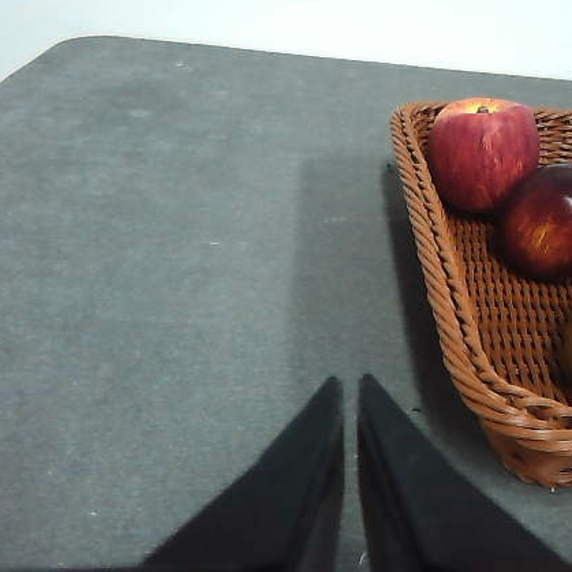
In image coordinates, the apple lies on the following side of the gripper: right.
The sideways direction that takes the gripper away from the wicker basket at column 478, row 369 is left.
Horizontal centring requires the dark purple fruit at column 556, row 219 to move toward the left.
versus the wicker basket at column 478, row 369, the apple in camera depth: farther
toward the dark purple fruit at column 556, row 219, the camera-relative depth direction for the wicker basket at column 478, row 369: farther
The apple is the target; the vertical direction the wicker basket at column 478, row 369 needs to travel in the image is up.
The way the dark purple fruit at column 556, row 219 must go, vertically in the frame, to land at the wicker basket at column 478, row 369 is down.
